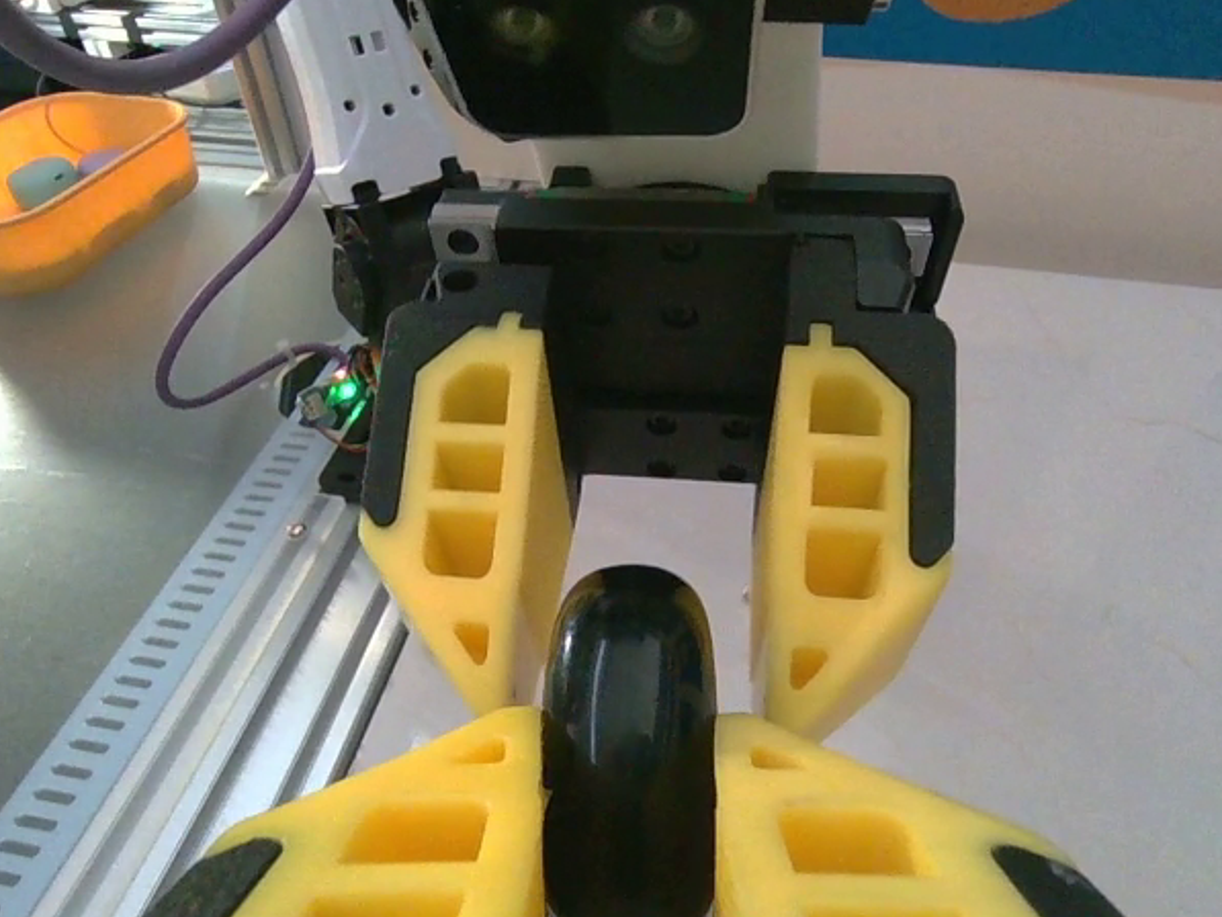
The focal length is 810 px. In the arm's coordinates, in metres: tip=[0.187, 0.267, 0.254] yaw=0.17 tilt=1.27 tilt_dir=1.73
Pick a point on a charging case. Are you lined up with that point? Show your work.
Charging case: pixel (629, 756)
Spot straight below the gripper: (633, 756)
Gap right in the image ≈ -0.001 m
Gap up in the image ≈ -0.006 m
Image right, in the arm's axes = (cos(yaw), sin(yaw)) = (cos(0.17), sin(0.17)) = (0.986, 0.169)
Image up, in the arm's axes = (-sin(yaw), cos(yaw)) = (-0.169, 0.986)
Move = gap right × image right + gap up × image up = -0.001 × (0.986, 0.169) + (-0.006) × (-0.169, 0.986) = (0.000, -0.006) m
New position = tip + move = (0.187, 0.267) + (0.000, -0.006) = (0.187, 0.261) m
Length of the move = √(0.000² + (-0.006)²) = 0.006 m
Lined up (within 0.02 m)? 0.006 < 0.02, so yes
